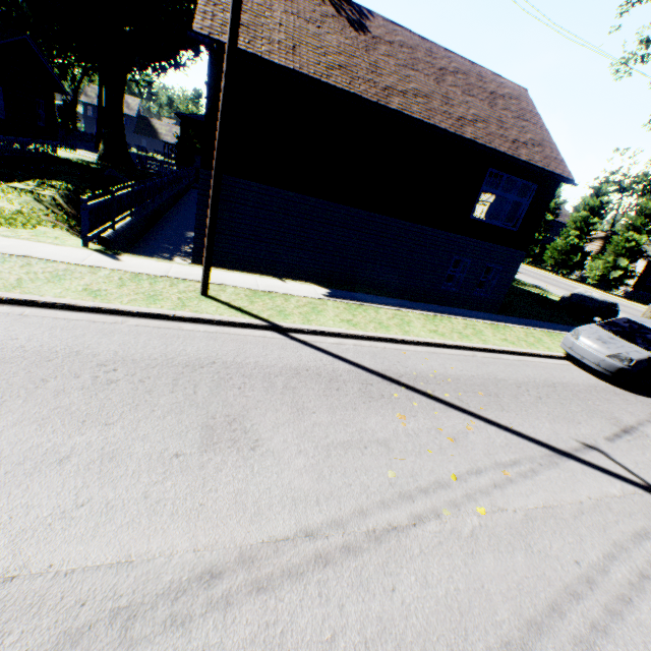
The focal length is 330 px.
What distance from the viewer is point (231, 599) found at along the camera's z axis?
246cm

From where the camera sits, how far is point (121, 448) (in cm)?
340

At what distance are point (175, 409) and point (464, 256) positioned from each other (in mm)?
14608

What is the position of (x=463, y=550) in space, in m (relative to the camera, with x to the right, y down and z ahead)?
(1.40, 2.28, 3.29)

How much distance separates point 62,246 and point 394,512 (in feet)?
30.5

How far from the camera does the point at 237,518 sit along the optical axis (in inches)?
119

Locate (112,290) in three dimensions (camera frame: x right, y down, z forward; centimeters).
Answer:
(-422, -70, 645)

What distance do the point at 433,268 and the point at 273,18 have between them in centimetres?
1103

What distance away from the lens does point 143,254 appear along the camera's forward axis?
1231 cm

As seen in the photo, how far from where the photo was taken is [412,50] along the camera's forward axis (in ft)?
46.7

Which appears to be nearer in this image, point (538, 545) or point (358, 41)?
point (538, 545)

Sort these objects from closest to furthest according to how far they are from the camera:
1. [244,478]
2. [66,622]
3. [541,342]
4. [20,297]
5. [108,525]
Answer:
[66,622] → [108,525] → [244,478] → [20,297] → [541,342]

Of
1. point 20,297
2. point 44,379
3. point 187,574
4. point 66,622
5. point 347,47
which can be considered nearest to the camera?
point 66,622

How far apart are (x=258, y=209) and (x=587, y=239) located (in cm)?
4369

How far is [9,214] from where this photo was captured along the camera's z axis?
9281 millimetres

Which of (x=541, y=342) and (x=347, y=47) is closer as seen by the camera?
(x=541, y=342)

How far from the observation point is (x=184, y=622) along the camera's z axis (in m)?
2.27

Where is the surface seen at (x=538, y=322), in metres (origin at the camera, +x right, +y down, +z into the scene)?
(8.81, -0.11, 13.45)

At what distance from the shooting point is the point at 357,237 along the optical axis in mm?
13391

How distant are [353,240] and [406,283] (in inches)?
134

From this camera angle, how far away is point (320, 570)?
9.18ft

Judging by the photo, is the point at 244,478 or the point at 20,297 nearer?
the point at 244,478

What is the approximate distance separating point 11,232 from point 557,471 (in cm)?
1278
